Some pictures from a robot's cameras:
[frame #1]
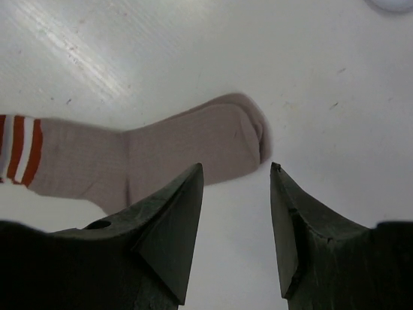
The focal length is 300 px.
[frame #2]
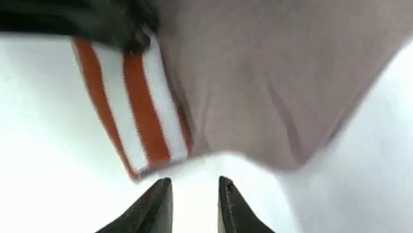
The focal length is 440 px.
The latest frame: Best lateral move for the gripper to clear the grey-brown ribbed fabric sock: left.
